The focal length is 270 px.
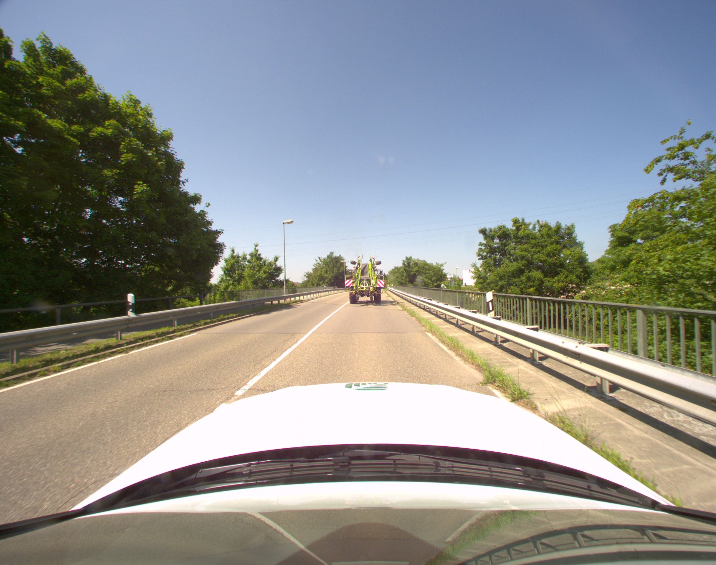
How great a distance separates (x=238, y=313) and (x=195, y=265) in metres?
4.34

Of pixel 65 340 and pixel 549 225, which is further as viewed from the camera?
pixel 549 225

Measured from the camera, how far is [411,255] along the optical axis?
4495 centimetres

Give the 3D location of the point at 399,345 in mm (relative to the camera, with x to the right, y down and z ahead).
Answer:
(905, 1559, 6573)

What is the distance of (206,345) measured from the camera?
272 inches

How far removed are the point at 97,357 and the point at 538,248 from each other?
3162 cm

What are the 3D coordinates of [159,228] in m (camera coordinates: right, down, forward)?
(-9.00, -2.32, 11.85)

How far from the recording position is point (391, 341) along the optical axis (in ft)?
22.6

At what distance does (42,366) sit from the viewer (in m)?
4.96

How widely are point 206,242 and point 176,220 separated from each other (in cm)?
185

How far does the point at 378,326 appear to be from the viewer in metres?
9.24

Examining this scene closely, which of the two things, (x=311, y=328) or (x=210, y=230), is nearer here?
(x=311, y=328)

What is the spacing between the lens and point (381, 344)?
6623 millimetres

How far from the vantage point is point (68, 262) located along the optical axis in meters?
9.87

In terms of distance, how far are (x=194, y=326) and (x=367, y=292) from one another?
9984mm

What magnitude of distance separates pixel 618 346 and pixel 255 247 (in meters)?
35.4

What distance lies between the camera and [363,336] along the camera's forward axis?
7694 millimetres

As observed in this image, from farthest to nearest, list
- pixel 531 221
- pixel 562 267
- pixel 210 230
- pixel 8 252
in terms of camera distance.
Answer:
pixel 531 221, pixel 562 267, pixel 210 230, pixel 8 252

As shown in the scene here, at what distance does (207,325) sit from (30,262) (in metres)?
6.33

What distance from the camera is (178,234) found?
13340mm

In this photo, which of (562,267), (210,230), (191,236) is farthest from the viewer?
(562,267)

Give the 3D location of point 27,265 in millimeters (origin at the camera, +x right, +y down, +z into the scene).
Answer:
(-11570, -524, 9230)

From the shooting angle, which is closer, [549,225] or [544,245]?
[549,225]
